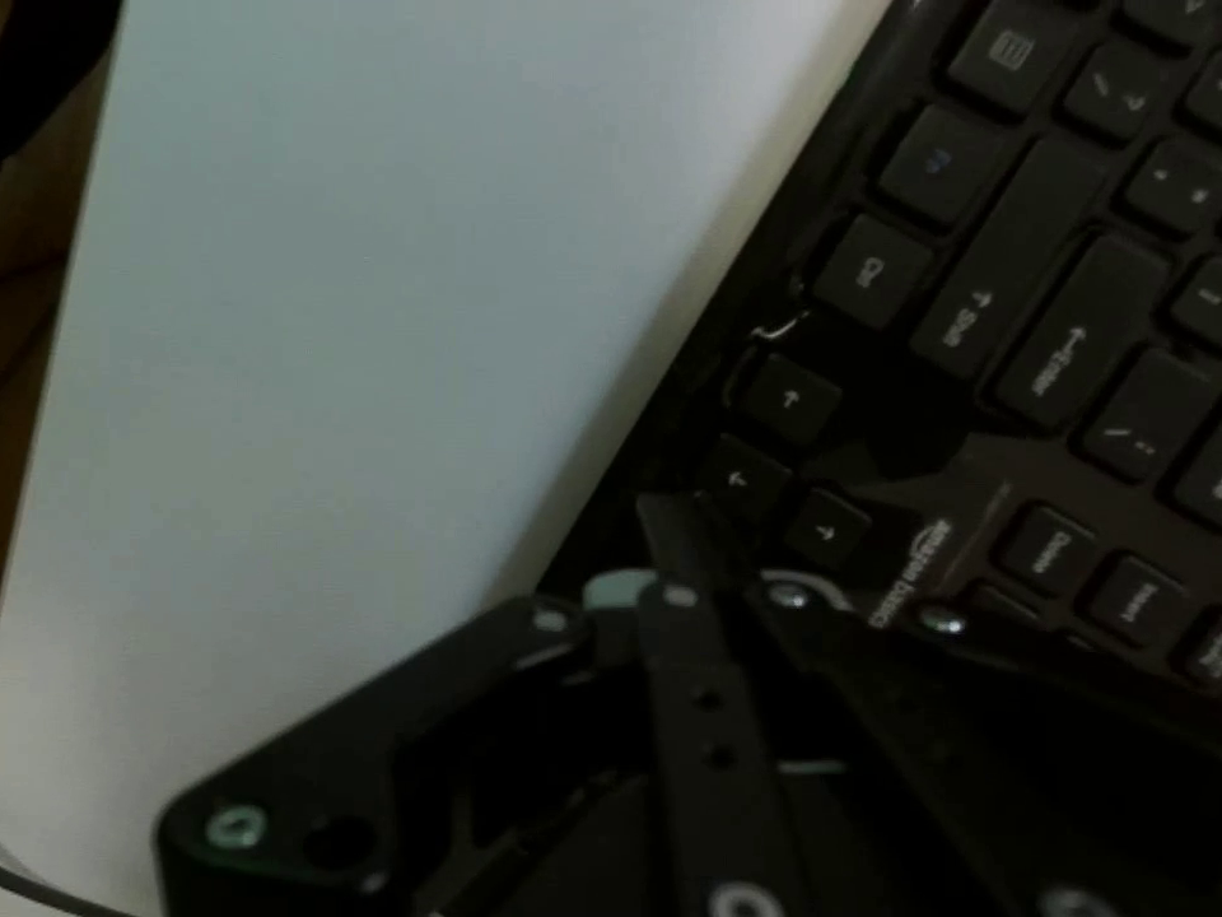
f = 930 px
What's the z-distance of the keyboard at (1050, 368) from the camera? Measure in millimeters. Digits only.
181

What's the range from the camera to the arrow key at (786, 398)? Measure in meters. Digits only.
0.190

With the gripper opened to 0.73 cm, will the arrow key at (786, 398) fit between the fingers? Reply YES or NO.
NO

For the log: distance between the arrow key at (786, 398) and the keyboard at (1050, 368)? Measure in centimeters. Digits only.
5.0

